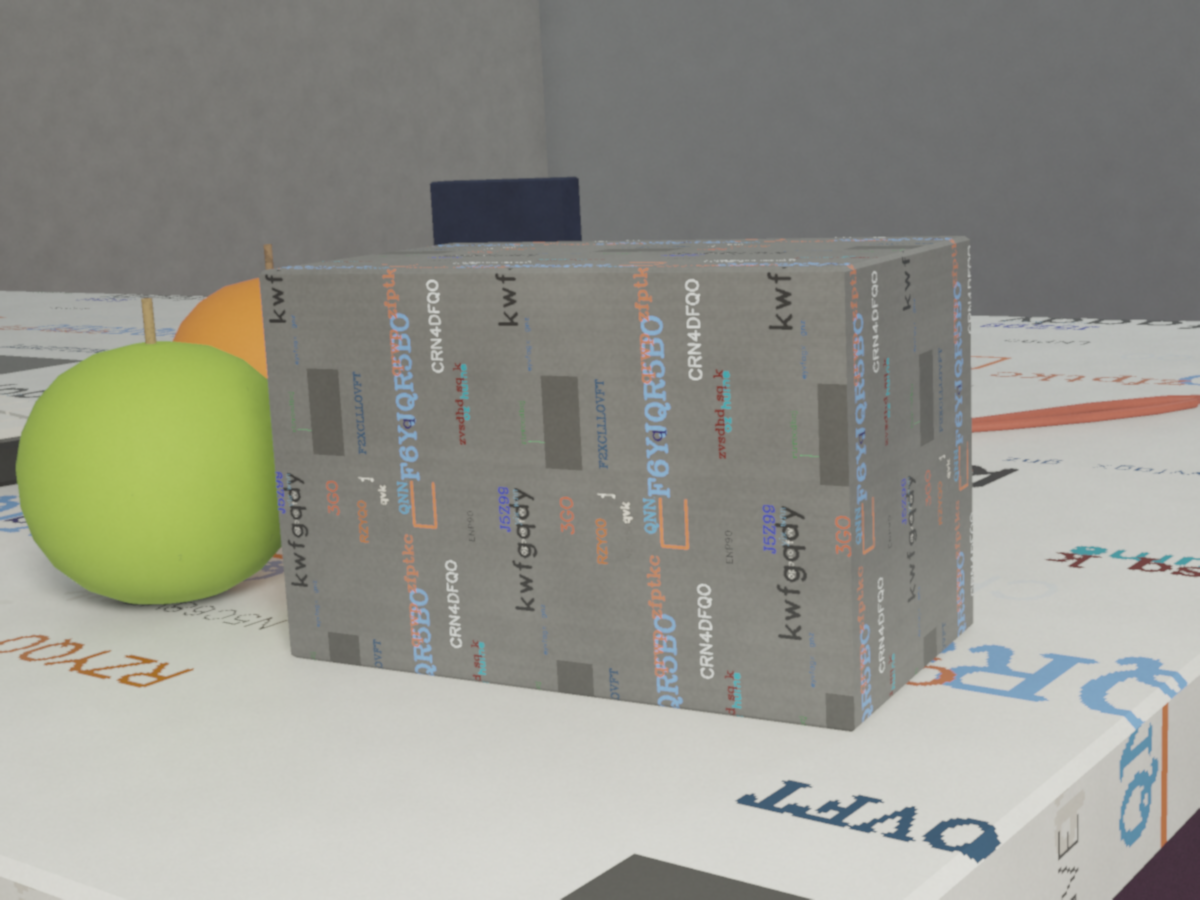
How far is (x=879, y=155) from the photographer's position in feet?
14.911

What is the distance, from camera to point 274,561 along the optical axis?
426 millimetres

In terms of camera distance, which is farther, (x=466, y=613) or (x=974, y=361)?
(x=974, y=361)

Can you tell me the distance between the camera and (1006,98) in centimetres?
430.1

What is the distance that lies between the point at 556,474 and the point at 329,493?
52mm

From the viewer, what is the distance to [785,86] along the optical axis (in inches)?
184.37

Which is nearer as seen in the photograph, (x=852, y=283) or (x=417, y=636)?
(x=852, y=283)

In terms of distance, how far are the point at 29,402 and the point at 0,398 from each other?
2.1 centimetres

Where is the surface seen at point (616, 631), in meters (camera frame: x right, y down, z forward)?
(0.003, 0.032, 0.305)

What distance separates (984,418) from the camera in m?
0.559

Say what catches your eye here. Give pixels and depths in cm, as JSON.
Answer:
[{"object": "box", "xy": [631, 466], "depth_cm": 29.8}]

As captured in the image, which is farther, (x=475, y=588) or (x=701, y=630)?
(x=475, y=588)

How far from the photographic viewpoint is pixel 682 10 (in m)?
4.844

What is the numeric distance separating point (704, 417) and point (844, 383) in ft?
0.085

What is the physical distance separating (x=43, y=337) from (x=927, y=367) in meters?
0.780

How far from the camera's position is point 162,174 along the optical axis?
4116mm

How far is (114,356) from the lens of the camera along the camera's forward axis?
377 mm

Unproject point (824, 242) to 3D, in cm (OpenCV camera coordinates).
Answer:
(4.3, -4.0, 32.9)
